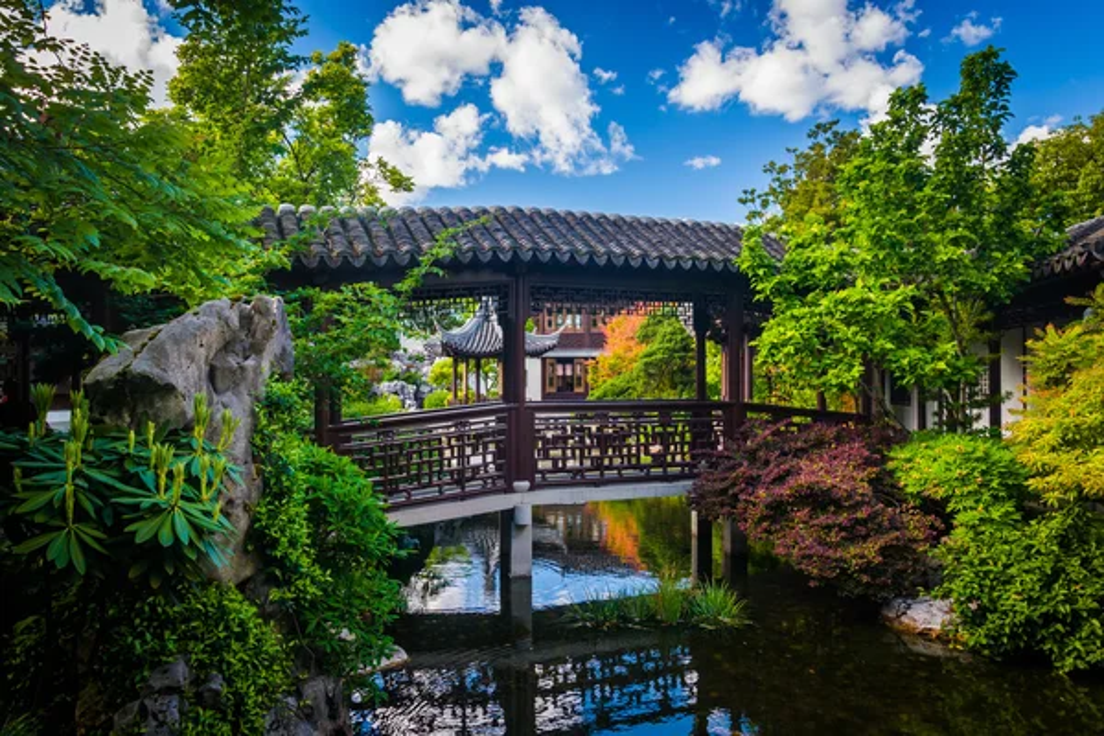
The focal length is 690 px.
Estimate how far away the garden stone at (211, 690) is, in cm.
328.7
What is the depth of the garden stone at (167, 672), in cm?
321.3
